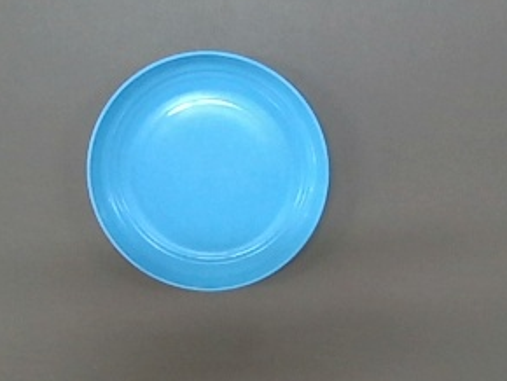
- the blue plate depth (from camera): 57.2 centimeters
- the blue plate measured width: 19.8 centimeters
